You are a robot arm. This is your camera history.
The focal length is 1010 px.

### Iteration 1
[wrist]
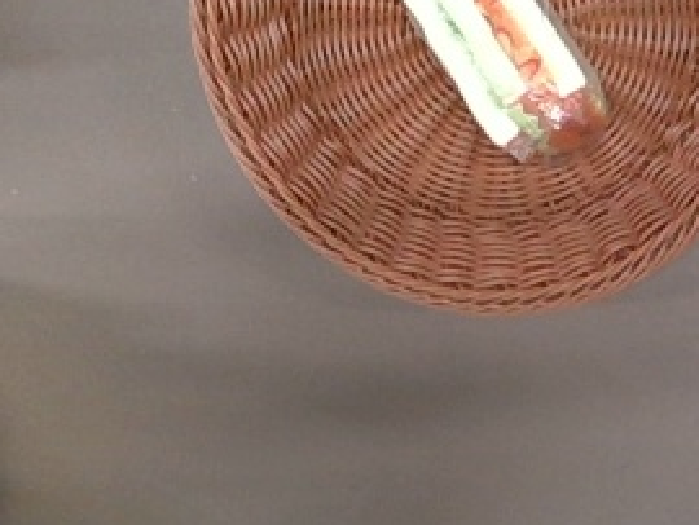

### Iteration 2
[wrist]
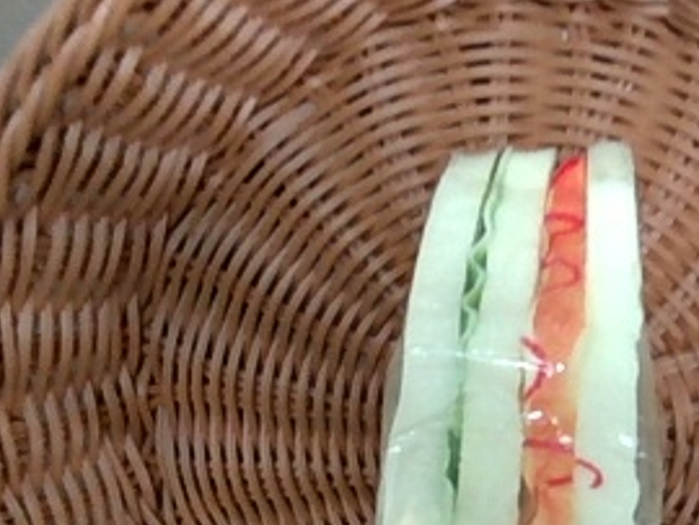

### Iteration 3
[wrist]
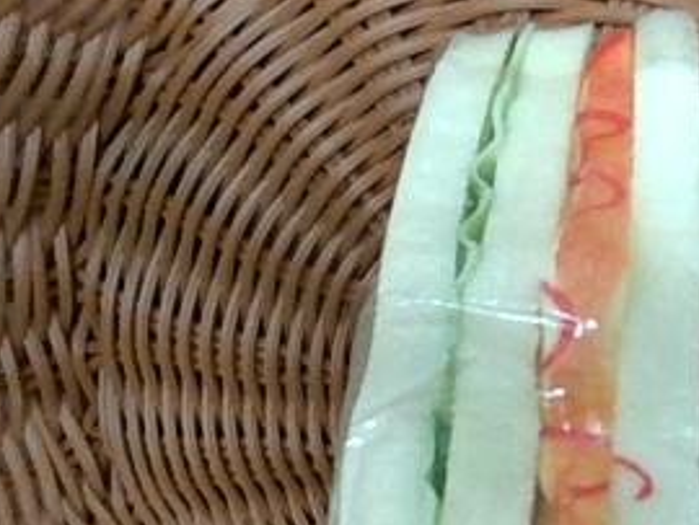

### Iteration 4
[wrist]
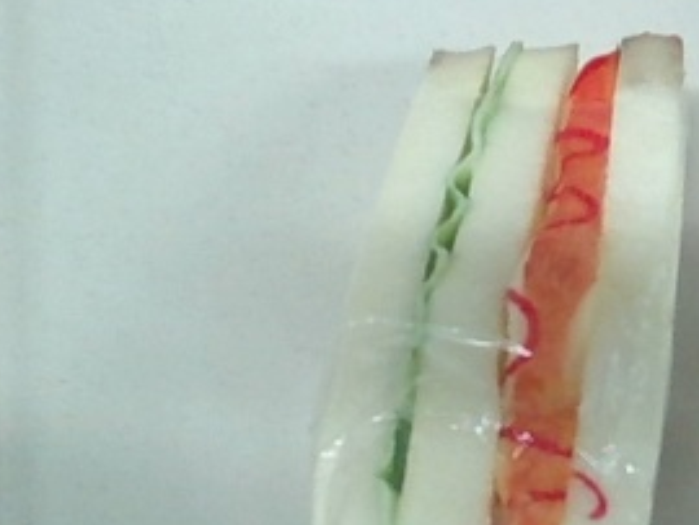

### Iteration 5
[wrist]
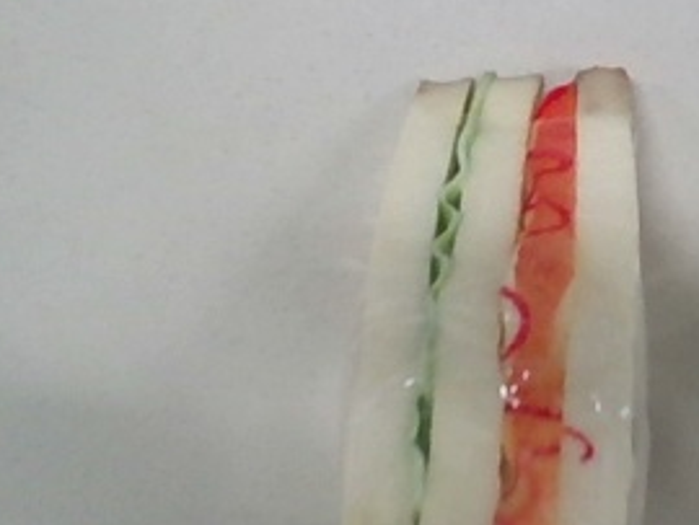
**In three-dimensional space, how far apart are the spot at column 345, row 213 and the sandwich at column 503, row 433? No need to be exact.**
9cm.

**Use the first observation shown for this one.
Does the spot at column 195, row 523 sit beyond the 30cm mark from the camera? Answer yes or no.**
Yes.

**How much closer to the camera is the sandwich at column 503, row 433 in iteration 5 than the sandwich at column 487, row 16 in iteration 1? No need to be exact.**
30cm.

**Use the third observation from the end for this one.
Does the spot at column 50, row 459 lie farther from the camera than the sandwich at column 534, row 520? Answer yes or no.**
Yes.

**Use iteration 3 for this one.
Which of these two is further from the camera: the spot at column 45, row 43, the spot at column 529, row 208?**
The spot at column 45, row 43.

